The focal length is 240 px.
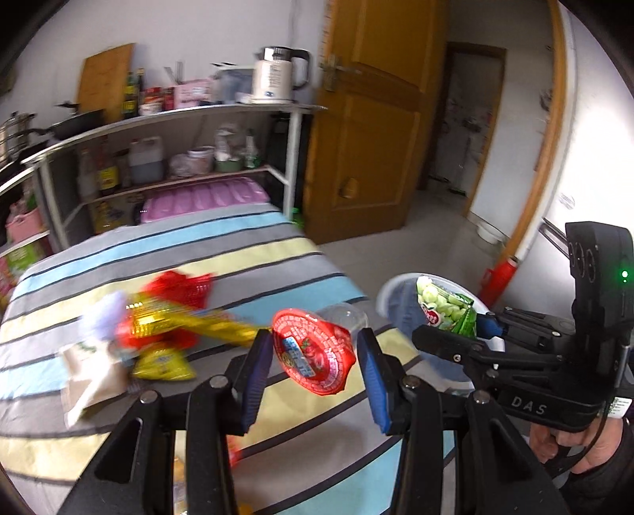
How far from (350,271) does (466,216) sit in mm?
1856

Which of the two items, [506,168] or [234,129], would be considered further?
[506,168]

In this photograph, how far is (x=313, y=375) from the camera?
0.108 meters

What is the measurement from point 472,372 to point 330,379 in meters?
0.078

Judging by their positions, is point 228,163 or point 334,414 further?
point 228,163

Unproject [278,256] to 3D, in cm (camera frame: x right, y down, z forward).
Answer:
(-5.0, -2.1, 34.7)

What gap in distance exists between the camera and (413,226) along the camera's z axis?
177.3 cm

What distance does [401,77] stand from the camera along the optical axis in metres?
0.898

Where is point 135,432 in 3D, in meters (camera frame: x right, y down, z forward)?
(-0.057, 0.051, 0.049)

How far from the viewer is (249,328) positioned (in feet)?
0.687

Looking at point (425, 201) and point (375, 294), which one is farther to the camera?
point (425, 201)

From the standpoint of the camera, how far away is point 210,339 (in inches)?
8.84

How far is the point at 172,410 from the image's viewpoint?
0.063 meters

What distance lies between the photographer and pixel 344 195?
4.026 feet

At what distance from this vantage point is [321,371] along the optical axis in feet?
0.343

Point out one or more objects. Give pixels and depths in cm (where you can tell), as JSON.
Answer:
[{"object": "bed", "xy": [277, 254], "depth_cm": 35.3}, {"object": "clear cup", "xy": [317, 349]}]

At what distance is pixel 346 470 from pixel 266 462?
2.41 inches

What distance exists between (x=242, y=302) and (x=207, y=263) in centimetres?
9.3
